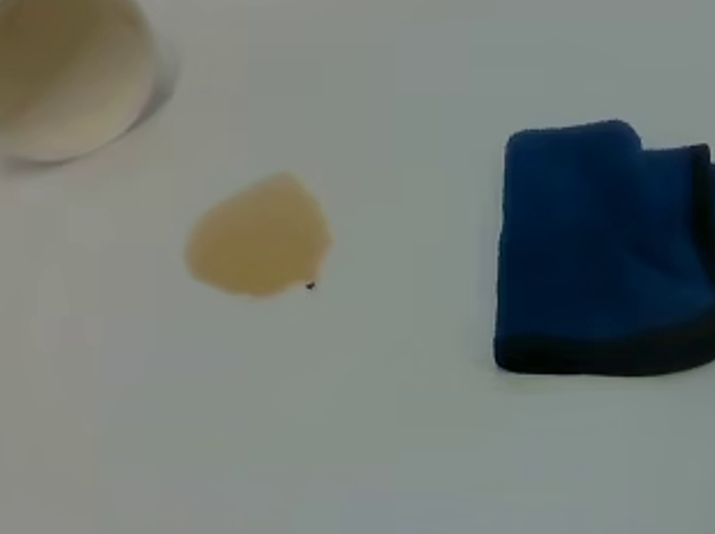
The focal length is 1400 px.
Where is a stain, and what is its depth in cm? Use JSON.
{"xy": [262, 241], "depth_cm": 61.3}
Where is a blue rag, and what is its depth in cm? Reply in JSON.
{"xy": [618, 248], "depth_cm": 59.1}
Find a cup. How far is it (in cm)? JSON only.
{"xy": [47, 47], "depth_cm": 63.2}
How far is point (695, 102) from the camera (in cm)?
65.2
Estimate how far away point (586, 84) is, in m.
0.660
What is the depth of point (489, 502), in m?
0.541
